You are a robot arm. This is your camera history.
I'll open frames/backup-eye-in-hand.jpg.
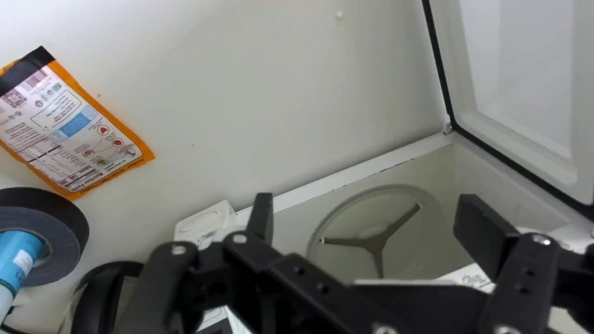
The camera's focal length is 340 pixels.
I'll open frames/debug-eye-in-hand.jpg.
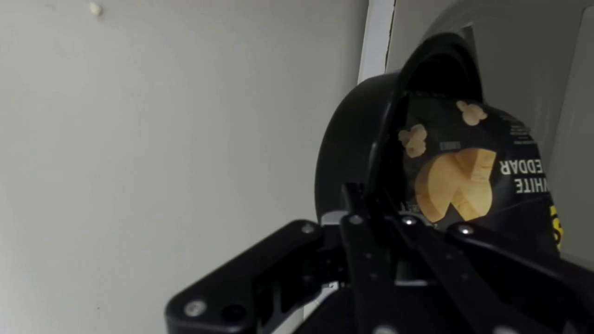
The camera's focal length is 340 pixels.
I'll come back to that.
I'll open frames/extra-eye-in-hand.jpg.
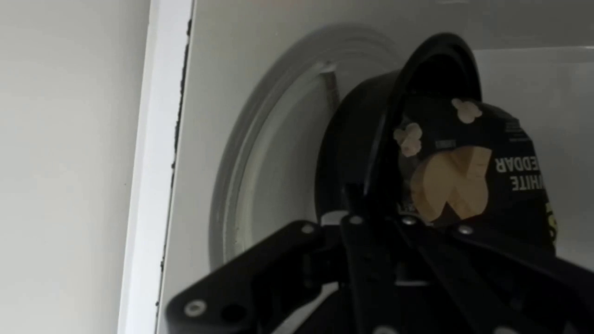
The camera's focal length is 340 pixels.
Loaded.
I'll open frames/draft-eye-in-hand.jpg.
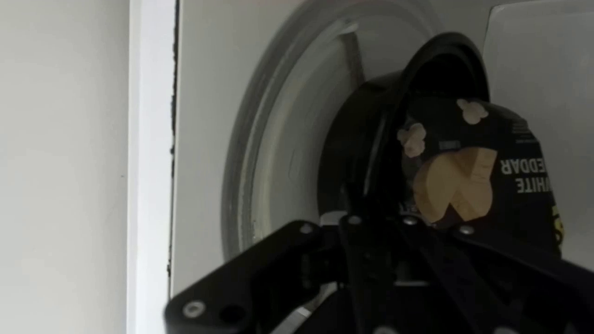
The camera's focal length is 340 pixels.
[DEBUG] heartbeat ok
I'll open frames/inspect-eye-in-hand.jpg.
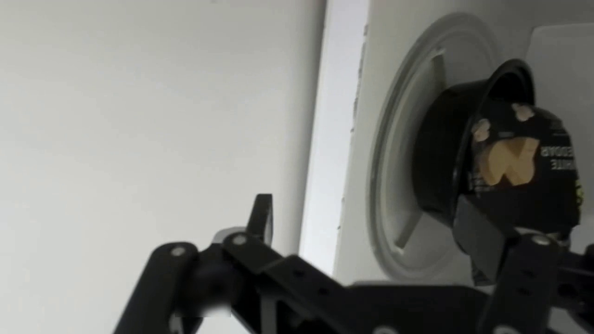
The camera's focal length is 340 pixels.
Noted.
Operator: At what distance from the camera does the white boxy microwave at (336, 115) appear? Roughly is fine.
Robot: 0.27 metres
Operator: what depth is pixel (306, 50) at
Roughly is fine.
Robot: 0.28 metres
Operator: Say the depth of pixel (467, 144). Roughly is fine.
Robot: 0.31 metres
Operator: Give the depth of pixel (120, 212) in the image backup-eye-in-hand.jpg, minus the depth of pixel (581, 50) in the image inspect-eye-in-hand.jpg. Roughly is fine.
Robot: 0.14 metres
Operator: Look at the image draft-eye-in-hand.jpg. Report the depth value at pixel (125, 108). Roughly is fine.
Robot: 0.18 metres
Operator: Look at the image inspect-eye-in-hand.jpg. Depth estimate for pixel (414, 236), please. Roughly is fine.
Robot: 0.37 metres
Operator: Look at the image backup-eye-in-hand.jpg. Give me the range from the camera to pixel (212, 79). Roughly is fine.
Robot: 0.48 metres
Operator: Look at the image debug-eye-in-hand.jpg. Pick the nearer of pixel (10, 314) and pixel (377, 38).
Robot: Pixel (10, 314)
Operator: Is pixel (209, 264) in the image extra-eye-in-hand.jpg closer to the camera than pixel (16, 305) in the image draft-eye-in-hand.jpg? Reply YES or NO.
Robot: NO
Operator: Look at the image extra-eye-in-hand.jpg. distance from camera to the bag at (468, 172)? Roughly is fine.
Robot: 0.19 metres
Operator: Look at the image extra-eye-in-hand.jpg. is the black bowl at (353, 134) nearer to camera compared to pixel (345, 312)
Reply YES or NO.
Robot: NO
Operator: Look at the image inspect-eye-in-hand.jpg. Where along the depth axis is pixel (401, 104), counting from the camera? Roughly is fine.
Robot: 0.30 metres
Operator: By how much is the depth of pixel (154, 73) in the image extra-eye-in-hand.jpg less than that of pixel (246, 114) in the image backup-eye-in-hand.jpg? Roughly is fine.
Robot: 0.32 metres
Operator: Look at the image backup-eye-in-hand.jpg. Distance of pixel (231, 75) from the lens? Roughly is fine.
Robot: 0.48 metres
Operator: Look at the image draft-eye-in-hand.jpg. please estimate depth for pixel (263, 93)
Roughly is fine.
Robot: 0.19 metres
